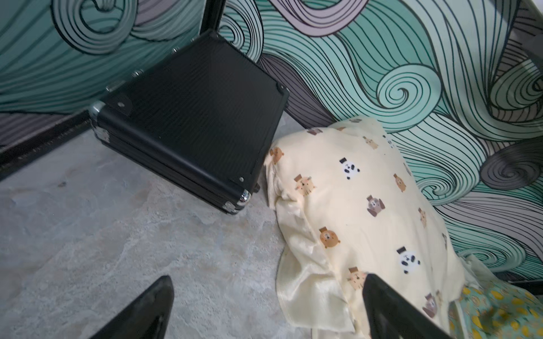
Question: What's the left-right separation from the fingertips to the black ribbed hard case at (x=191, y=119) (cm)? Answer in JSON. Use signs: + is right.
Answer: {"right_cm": -10.5}

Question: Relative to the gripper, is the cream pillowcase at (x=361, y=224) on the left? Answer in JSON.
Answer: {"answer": false}

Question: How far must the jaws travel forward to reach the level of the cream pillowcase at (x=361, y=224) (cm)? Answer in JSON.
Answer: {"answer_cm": 15.0}

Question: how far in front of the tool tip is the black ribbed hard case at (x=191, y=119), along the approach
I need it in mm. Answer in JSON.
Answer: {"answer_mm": 198}

